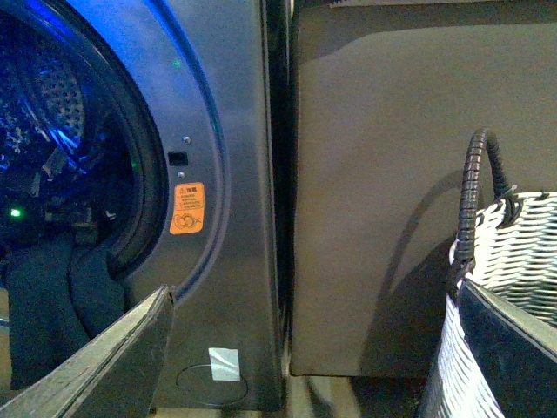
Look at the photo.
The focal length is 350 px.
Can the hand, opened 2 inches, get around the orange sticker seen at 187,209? yes
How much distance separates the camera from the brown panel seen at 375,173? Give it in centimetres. 31.5 centimetres
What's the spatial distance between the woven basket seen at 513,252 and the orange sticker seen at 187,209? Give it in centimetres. 31.1 centimetres
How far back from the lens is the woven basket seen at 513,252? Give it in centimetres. 32.2 centimetres
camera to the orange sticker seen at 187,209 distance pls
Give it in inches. 13.3 inches
